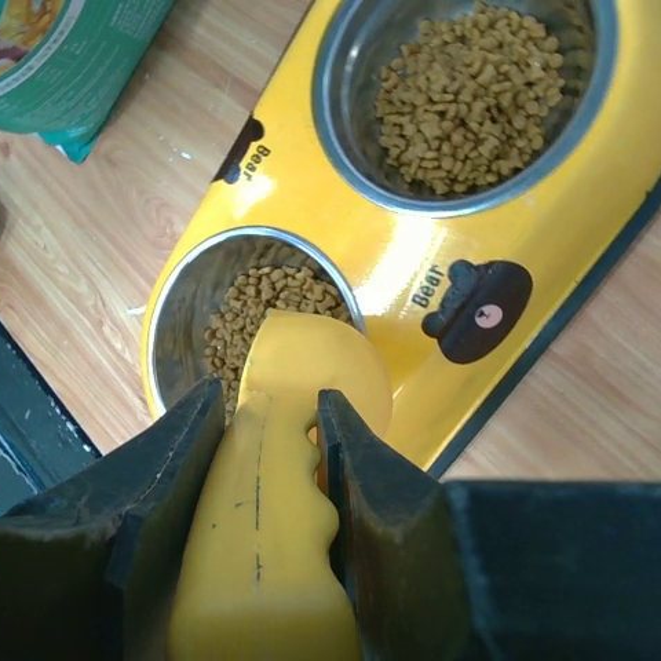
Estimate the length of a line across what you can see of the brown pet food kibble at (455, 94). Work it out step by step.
Physical size ≈ 8.8 cm
Endpoints: (385, 68), (543, 127)
Size in pixels = sqrt((543 - 385)^2 + (127 - 68)^2) = 169 px
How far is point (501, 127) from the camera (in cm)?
27.6
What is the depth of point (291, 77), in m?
0.303
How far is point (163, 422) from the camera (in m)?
0.116
